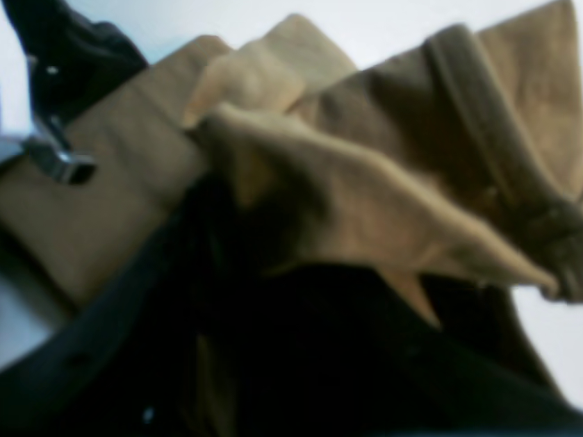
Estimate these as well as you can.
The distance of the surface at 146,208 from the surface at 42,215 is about 2.0 in.
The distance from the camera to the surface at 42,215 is 7.0 in.
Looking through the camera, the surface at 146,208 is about 7.5 in away.
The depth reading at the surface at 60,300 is 7.1 in.
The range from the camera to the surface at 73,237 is 7.0 in.
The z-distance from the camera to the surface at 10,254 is 7.1 in.
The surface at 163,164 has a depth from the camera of 7.7 in.
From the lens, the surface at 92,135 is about 7.5 in away.
